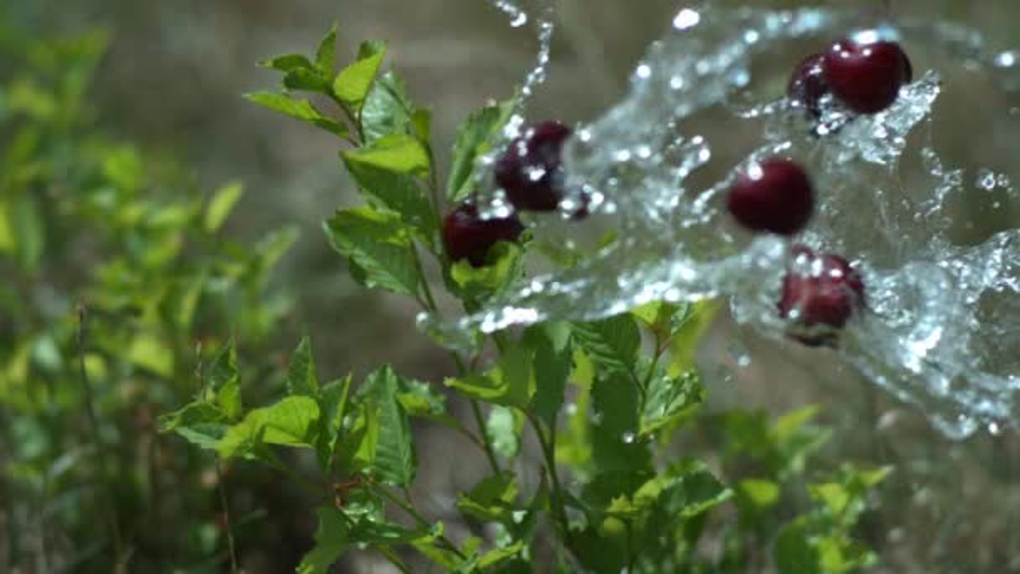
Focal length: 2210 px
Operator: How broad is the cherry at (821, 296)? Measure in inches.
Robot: 0.9 inches
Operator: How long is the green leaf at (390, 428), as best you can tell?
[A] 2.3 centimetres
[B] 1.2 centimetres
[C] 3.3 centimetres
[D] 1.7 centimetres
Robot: C
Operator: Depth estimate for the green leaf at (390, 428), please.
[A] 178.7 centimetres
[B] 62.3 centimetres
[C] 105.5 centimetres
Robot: B
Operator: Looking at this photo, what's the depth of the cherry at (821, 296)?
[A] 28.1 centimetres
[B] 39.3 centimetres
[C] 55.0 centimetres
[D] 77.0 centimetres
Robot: C
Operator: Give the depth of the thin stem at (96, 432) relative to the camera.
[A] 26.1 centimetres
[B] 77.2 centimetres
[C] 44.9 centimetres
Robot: B
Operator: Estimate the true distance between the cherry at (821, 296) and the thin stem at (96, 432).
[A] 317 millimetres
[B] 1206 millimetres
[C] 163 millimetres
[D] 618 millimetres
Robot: A
